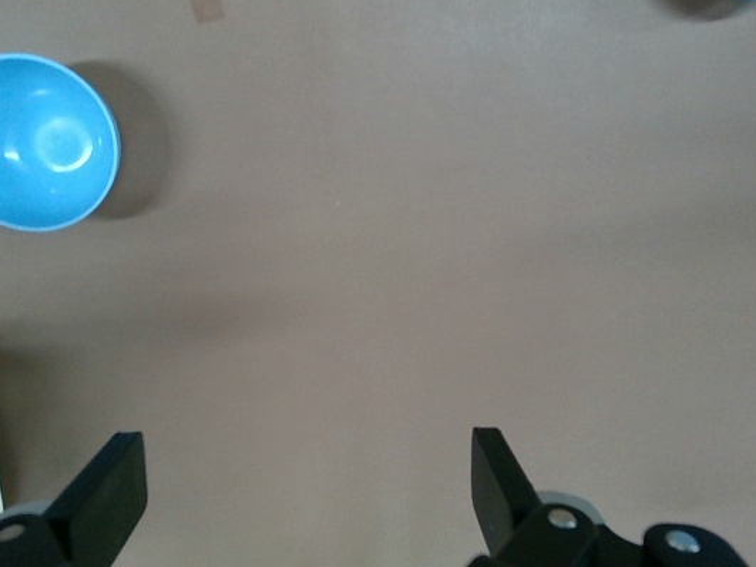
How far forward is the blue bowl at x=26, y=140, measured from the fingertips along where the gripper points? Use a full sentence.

The fingertips would draw even with the blue bowl at x=26, y=140 after a forward move of 30.1 centimetres.

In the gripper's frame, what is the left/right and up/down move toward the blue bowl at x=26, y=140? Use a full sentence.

Relative to where the gripper currently aims, the blue bowl at x=26, y=140 lies 25.6 centimetres left and 11.2 centimetres up.

